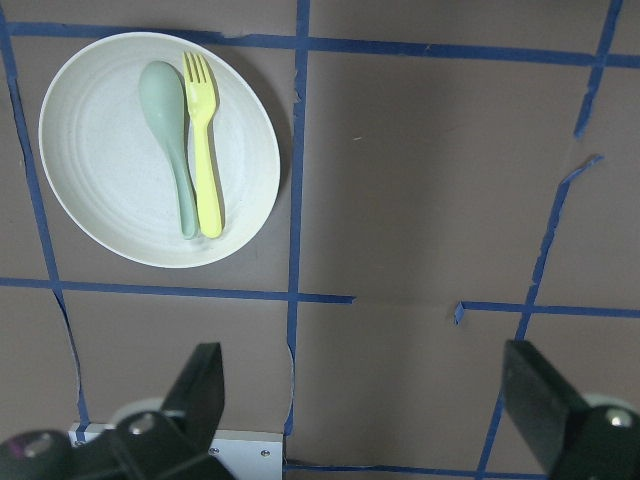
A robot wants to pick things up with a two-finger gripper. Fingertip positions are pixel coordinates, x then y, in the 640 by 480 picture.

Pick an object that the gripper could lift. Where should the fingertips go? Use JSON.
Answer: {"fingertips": [[154, 165], [229, 133]]}

